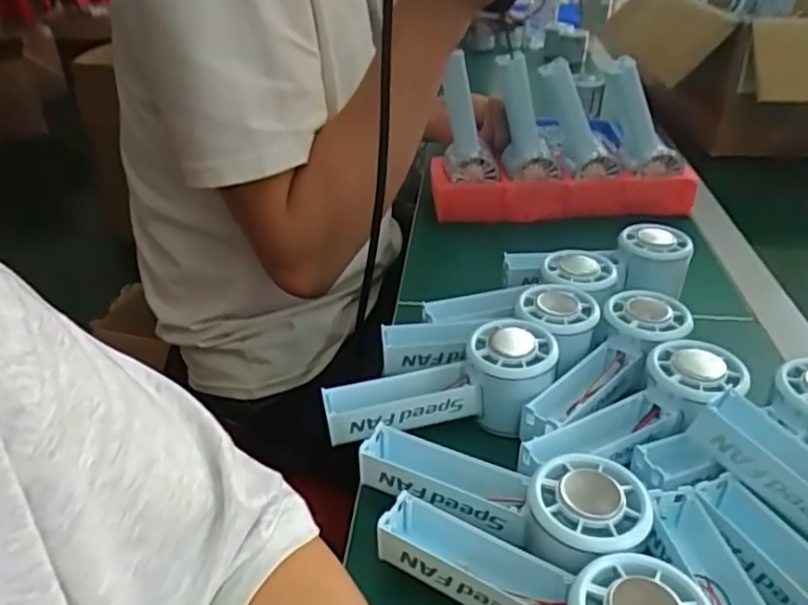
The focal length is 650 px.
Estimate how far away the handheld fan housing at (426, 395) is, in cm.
41.8
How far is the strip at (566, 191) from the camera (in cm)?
71.9
